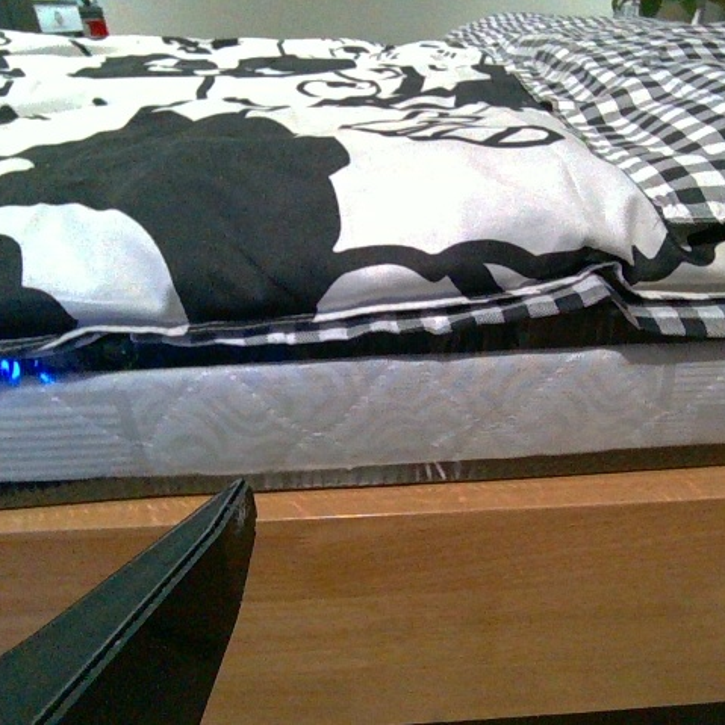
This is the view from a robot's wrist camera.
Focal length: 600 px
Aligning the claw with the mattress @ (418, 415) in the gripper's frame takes 2.1 cm left and 8.1 cm down.
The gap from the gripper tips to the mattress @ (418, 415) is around 16.7 cm.
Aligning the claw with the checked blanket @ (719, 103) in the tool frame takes 13.9 cm right and 3.2 cm up.
